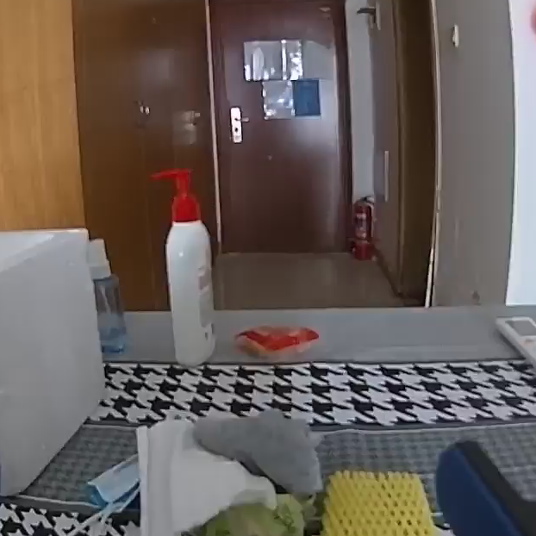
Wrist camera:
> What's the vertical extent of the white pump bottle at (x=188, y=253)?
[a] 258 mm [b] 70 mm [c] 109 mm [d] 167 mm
[d]
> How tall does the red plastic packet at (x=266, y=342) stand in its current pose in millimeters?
25 mm.
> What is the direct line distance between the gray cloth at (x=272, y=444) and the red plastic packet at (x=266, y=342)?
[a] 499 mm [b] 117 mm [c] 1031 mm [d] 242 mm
[d]
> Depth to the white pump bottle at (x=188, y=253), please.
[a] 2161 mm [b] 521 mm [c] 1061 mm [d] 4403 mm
[b]
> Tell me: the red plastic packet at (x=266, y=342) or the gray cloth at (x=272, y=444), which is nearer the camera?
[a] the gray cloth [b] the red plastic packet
[a]
